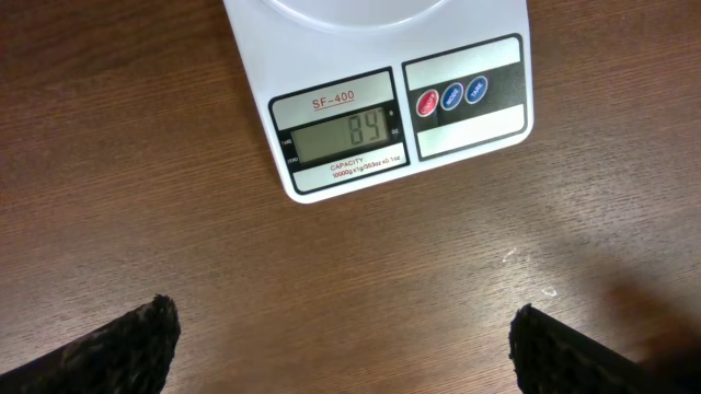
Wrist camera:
the grey display from gripper fingertips ... 12.3 cm
offset from gripper axis to the white digital scale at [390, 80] ... 2.1 cm to the right / 4.5 cm up
depth reading for the white digital scale ... 19.0 cm
